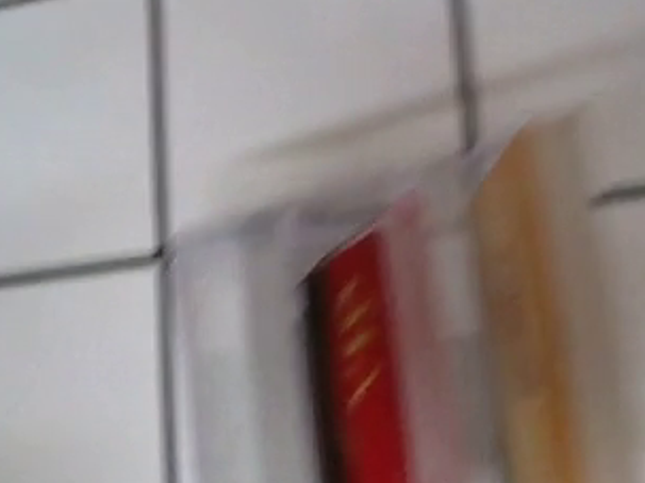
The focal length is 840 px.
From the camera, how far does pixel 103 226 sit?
0.911 feet

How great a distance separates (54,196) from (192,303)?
0.063 metres

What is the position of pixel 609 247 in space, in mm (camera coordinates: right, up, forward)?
(79, -2, 228)

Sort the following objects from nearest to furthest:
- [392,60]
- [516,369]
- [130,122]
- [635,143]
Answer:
[516,369] → [635,143] → [392,60] → [130,122]

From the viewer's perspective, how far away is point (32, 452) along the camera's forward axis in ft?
0.875

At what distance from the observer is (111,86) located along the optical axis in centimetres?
28.9

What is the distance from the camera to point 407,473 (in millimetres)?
174

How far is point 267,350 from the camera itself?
0.238 m

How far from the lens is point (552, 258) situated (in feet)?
0.561

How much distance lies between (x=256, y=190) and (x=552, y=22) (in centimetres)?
10.1

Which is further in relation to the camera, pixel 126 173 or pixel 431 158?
pixel 126 173

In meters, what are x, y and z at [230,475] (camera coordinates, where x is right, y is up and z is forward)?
(-0.027, -0.069, 0.246)

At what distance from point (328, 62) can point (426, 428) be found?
0.133 meters

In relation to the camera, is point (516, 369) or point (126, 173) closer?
point (516, 369)

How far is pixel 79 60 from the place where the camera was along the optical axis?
295mm

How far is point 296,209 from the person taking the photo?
258 mm

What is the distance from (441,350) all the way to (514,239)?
1.15 inches

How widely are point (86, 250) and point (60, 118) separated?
47mm

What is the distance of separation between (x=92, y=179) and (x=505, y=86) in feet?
0.444

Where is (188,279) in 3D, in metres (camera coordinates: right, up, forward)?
(-0.041, -0.012, 0.264)

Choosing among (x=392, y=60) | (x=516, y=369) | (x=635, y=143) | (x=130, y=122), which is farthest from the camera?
(x=130, y=122)

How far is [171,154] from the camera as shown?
0.276 meters
